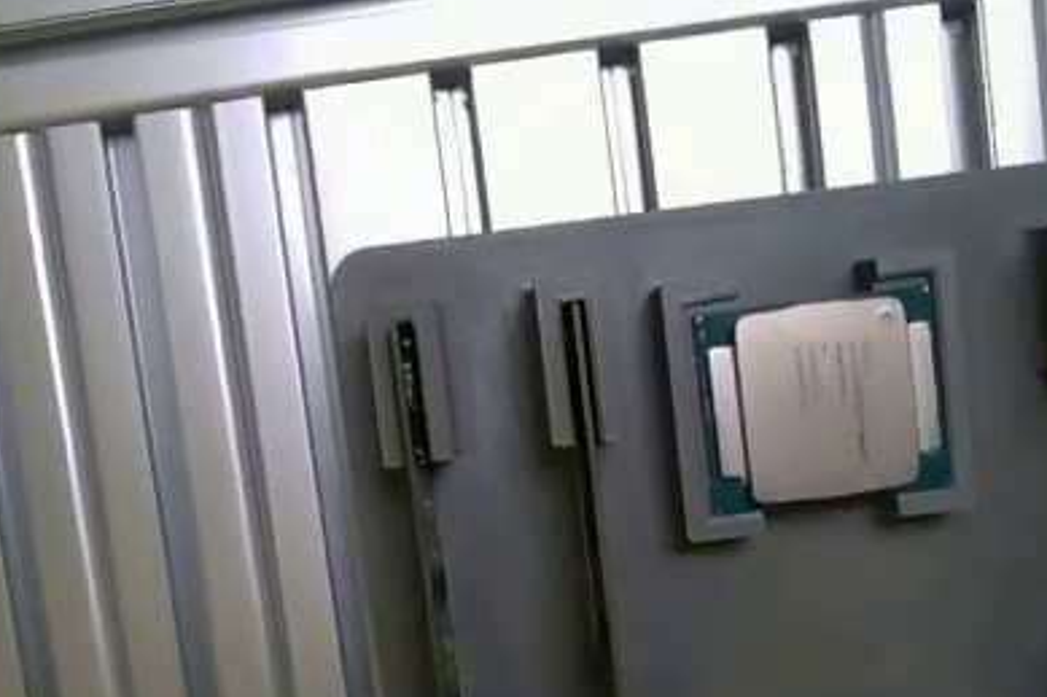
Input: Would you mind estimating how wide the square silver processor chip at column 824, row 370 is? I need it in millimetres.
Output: Roughly 38 mm.
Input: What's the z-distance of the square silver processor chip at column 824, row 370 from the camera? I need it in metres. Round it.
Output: Depth: 0.23 m.
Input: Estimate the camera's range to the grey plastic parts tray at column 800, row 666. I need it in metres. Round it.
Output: Roughly 0.25 m.
